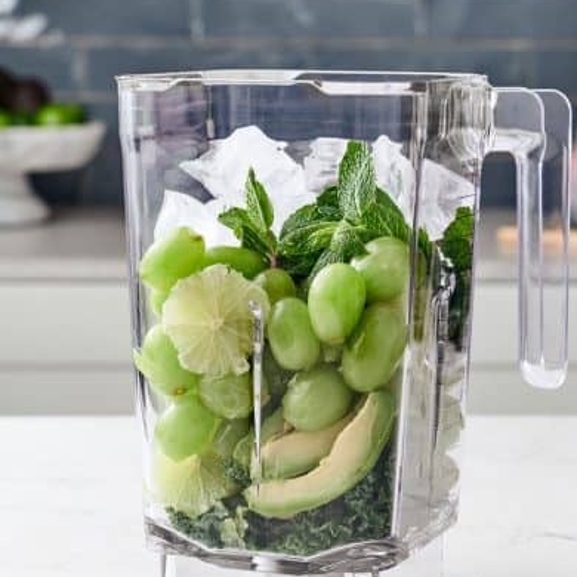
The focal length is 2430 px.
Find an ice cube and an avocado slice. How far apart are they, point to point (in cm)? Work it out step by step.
Ice cube: at (264, 164), depth ≈ 102.1 cm
Avocado slice: at (333, 466), depth ≈ 101.0 cm
Difference in the image plane ≈ 12.9 cm
Depth difference = 102.1 − 101.0 = 1.1 cm
Distance = √(difference in the image plane² + depth difference²) = √(12.9² + 1.1²) = 12.9 cm
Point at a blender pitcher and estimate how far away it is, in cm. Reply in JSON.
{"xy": [318, 329], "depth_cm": 99.8}
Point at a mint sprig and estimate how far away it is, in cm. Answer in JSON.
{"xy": [321, 219], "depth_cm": 100.8}
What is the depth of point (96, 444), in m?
1.413
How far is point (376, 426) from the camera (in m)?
1.016
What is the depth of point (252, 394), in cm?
101.1
